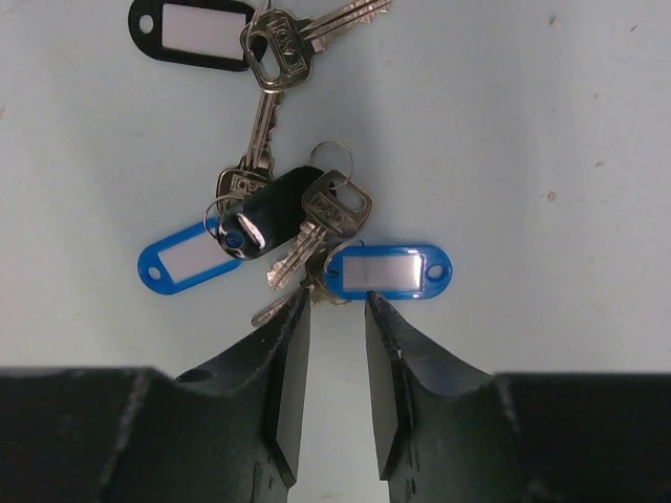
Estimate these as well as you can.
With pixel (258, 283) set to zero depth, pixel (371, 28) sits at -0.028 m.
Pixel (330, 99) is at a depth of 0.148 m.
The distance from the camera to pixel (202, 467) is 0.048 m.
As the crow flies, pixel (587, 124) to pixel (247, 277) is 0.140 m.
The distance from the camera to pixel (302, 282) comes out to 0.167 m.
